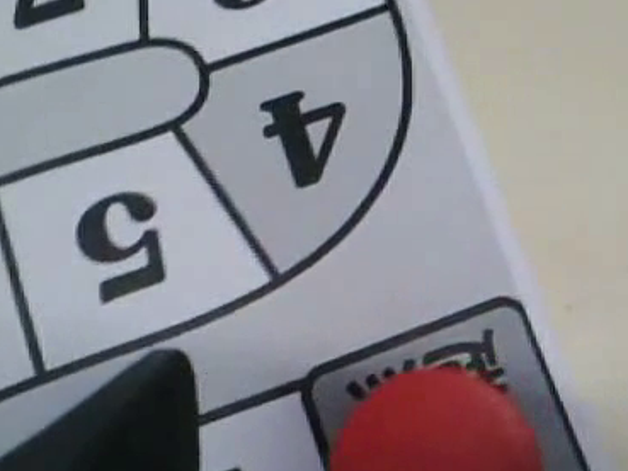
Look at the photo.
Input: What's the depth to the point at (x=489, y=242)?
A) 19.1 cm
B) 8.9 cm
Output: A
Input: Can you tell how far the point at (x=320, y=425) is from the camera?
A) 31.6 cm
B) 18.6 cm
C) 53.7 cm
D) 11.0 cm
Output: B
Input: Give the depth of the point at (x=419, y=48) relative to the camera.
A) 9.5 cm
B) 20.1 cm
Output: B
